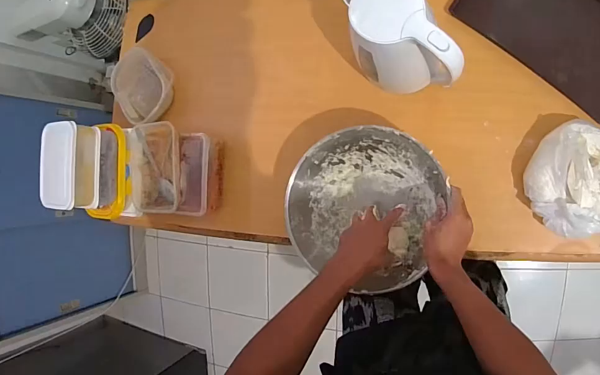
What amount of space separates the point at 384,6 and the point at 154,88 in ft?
1.734

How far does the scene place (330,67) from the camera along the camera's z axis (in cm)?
70.9

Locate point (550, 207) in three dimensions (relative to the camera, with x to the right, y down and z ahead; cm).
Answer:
(41.4, 3.5, 53.8)

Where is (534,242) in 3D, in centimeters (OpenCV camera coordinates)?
(41.3, 10.0, 58.0)

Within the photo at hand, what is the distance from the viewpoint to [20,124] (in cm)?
137.8

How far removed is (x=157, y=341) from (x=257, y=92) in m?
1.557

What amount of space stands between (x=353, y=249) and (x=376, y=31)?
305mm

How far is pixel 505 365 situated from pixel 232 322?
1505 mm

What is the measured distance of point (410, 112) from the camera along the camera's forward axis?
2.158ft

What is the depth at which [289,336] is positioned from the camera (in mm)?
453

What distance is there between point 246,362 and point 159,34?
2.472 feet

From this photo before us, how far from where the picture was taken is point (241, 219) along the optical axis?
767 mm

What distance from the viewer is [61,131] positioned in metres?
0.570

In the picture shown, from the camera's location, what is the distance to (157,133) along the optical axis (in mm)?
715

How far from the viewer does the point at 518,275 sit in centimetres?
123.3

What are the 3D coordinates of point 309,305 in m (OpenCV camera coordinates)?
(0.010, 0.152, 0.478)

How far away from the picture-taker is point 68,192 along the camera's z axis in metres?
0.575
